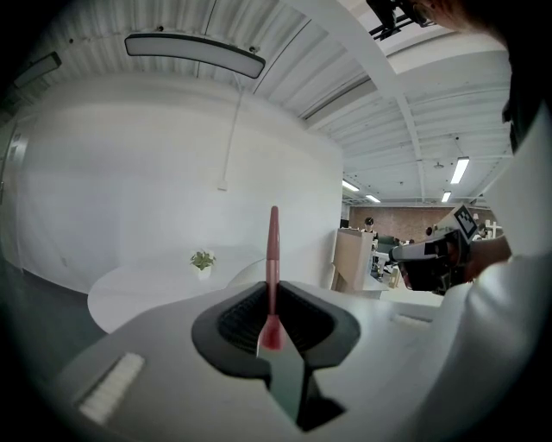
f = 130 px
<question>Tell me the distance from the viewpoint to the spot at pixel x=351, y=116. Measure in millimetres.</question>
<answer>1392 mm</answer>
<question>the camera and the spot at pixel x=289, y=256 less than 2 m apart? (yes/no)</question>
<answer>yes</answer>
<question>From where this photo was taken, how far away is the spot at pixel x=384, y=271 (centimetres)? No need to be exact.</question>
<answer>330 cm</answer>
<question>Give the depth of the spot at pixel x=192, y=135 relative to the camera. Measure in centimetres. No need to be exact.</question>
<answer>101 cm</answer>
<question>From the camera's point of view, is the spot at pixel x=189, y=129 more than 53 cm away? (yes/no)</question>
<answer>yes</answer>
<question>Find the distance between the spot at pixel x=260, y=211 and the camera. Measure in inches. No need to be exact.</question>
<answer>55 in</answer>
